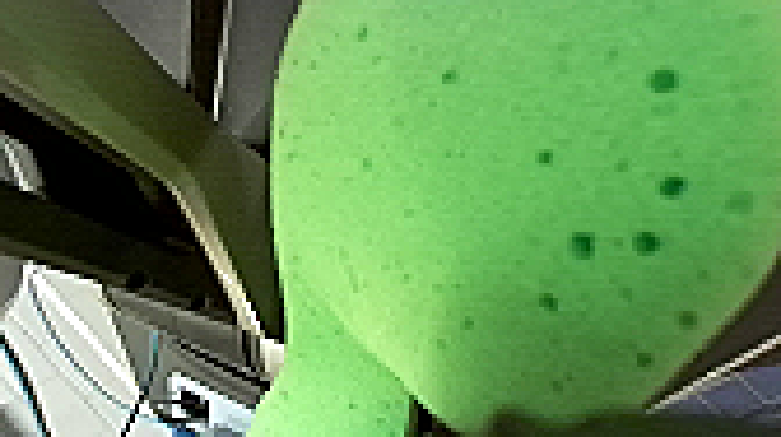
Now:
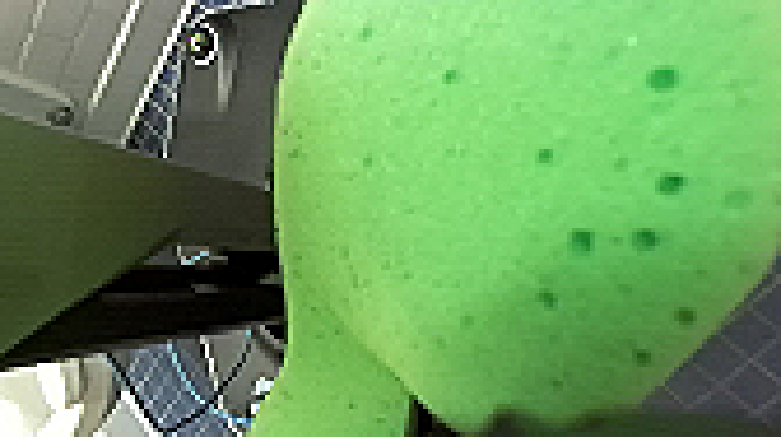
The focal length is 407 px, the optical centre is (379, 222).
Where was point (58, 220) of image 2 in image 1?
out of view
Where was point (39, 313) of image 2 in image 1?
out of view
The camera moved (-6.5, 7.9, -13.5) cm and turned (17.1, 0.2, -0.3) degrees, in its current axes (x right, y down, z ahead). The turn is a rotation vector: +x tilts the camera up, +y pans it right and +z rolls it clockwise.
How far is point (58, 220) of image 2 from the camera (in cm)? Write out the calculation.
In image 1: out of view, so can't triangulate
Depth by eye ≈ 12.3 cm
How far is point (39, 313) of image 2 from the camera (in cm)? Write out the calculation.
In image 1: out of view, so can't triangulate
Depth by eye ≈ 12.2 cm
